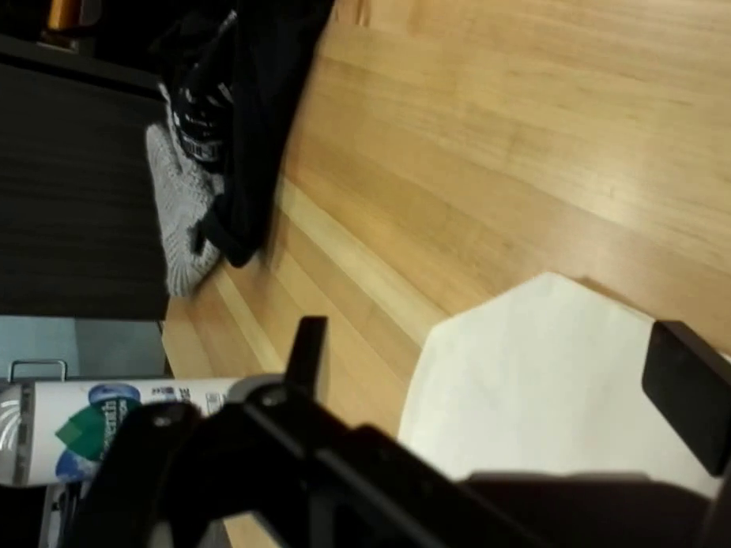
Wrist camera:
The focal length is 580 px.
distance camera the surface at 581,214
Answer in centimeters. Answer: 23.7
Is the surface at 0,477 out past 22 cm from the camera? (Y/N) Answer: Y
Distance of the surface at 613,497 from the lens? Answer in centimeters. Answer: 8.9
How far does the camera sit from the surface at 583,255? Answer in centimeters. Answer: 23.5
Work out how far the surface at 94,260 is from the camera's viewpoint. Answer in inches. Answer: 37.4
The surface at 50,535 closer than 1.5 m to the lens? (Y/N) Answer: N
